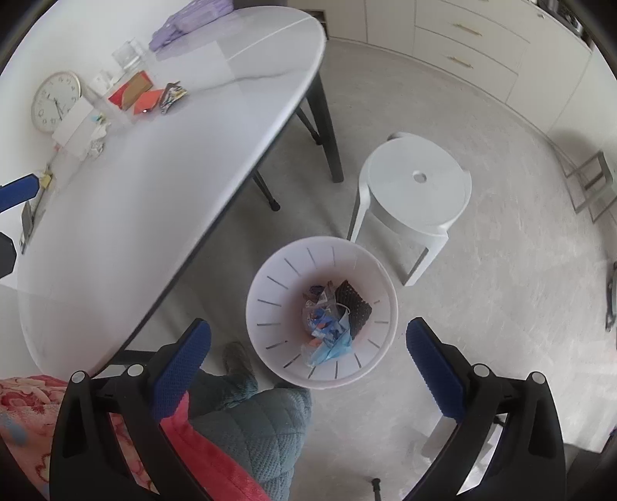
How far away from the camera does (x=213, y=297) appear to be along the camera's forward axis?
3.273 ft

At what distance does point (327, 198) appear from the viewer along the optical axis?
3.388ft

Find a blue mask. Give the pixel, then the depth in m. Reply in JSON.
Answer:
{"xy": [332, 347], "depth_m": 0.443}

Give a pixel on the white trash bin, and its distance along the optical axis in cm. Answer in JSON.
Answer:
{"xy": [270, 270], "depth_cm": 43.3}

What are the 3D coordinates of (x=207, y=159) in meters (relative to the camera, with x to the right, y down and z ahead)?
(-0.104, -0.098, 0.217)

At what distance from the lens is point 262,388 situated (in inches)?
33.52

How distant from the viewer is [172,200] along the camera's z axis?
0.211 metres

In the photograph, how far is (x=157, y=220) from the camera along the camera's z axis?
0.682 feet

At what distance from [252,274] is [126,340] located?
81.4cm

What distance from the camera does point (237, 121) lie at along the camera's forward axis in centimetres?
22.7

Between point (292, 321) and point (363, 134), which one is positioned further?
point (363, 134)

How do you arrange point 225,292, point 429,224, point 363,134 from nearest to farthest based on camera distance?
point 429,224 < point 225,292 < point 363,134

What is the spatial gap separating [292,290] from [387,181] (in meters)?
0.341

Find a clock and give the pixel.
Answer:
[56, 102]

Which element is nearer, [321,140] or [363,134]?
[321,140]

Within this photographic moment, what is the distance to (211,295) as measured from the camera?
3.282 feet

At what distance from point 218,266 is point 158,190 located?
85.8 centimetres

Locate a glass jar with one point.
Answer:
[131,54]

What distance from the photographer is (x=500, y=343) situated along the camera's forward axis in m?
0.712

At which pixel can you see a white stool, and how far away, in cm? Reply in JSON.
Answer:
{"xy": [420, 181], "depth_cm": 51.9}

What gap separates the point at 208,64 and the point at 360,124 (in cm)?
101.1

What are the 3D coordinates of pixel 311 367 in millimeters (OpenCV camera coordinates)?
(7, 218, 424)
